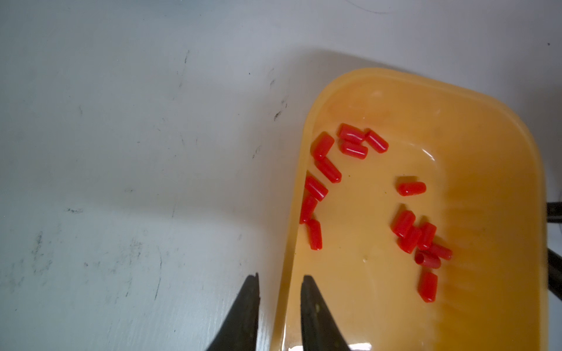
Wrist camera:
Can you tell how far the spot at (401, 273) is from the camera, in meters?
about 0.177 m
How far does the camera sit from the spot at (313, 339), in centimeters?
about 6.4 cm
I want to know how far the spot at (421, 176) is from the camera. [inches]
about 7.4 in
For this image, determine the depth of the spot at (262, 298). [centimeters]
about 16.4 cm
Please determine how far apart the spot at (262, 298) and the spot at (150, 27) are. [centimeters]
about 25.0 cm
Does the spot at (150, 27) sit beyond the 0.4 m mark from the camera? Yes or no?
no
